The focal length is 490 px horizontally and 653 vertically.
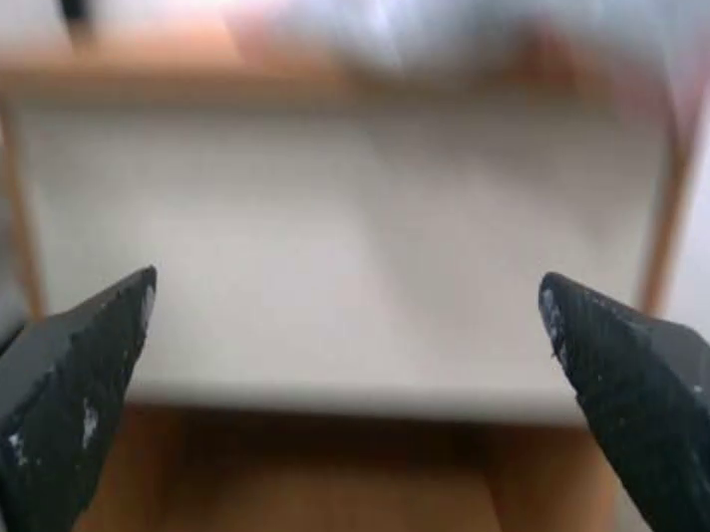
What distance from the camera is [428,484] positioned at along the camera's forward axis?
1.910 ft

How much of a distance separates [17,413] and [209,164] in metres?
0.202

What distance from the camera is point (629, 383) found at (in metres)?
0.097

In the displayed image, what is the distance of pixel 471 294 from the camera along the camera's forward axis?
11.50 inches

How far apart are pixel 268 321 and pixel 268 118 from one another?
0.302 feet

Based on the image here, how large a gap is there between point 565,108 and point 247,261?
0.182m

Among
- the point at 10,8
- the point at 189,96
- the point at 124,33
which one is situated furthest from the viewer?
the point at 124,33

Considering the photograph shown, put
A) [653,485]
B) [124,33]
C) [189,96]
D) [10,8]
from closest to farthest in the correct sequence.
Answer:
1. [653,485]
2. [189,96]
3. [10,8]
4. [124,33]

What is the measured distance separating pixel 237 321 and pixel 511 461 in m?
0.344

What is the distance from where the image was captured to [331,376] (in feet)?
0.998

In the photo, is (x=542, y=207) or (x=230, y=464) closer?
(x=542, y=207)

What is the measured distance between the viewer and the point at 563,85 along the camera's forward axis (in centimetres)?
25.7

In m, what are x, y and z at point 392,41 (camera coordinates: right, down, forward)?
(0.016, -0.075, 0.222)

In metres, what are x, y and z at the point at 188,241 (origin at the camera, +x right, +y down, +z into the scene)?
(-0.097, -0.011, 0.278)

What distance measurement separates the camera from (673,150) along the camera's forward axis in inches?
10.80

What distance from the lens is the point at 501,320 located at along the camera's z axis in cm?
29.7

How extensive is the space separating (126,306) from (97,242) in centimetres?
19.5

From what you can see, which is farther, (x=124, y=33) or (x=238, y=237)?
(x=124, y=33)

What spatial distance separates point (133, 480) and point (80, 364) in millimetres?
416

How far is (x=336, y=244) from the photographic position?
28.0cm

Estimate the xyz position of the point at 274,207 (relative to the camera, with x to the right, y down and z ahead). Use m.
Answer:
(-0.046, -0.025, 0.273)

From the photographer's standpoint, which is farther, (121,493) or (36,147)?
(121,493)

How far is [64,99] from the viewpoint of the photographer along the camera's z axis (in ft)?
0.795
